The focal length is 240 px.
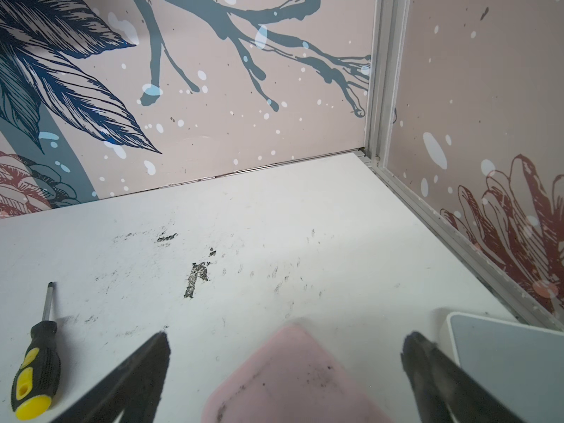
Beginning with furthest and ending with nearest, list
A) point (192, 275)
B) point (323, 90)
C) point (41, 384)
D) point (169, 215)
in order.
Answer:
point (323, 90)
point (169, 215)
point (192, 275)
point (41, 384)

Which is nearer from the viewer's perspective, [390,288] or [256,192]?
[390,288]

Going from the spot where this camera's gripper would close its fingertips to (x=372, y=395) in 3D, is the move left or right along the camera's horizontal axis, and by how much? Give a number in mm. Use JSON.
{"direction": "right", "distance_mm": 64}

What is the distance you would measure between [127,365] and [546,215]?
1.132ft

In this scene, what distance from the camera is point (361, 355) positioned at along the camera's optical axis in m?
0.191

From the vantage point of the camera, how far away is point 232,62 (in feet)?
1.313

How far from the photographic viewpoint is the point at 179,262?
29.6 centimetres

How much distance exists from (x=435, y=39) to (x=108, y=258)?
514 mm

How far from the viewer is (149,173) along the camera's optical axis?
0.471m

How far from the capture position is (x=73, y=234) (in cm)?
36.3

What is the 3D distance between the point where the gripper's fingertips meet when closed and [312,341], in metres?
0.093

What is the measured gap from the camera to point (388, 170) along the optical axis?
0.487 metres

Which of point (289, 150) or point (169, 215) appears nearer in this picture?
point (169, 215)

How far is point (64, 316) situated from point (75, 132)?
31.5 centimetres

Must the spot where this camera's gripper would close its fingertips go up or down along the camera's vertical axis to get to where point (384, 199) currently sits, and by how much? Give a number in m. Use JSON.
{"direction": "up", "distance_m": 0.065}

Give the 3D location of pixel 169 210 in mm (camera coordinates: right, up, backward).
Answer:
(-180, 2, -385)

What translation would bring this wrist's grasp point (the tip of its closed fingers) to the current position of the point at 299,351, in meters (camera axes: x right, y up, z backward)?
(0.011, -0.045, -0.076)

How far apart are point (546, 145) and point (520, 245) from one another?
104mm

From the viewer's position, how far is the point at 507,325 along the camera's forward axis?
0.174 m

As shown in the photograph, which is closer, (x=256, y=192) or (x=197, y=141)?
(x=256, y=192)

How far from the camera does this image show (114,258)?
31.4 cm

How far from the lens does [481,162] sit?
282 mm

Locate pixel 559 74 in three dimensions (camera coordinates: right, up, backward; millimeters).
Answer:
(238, 110, -194)

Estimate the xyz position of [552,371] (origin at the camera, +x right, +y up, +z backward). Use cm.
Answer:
(17.6, -9.8, -15.1)

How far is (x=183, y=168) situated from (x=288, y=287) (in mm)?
342

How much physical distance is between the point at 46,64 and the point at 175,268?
368 millimetres

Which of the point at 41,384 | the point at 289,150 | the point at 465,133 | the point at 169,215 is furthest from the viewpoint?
the point at 289,150
